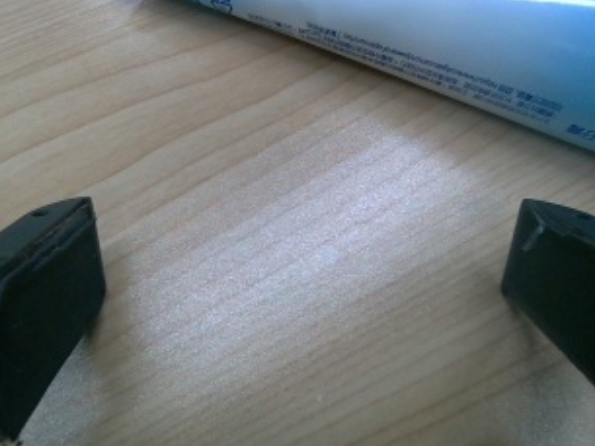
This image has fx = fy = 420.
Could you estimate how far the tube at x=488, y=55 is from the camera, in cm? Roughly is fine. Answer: 10 cm
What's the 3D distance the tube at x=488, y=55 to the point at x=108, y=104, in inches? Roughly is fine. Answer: 4 in
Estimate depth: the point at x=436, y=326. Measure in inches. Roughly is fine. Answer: 4 in
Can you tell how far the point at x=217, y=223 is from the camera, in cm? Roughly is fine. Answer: 10 cm
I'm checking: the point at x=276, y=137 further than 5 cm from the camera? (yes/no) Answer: Yes
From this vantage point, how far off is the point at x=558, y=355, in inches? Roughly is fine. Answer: 4 in
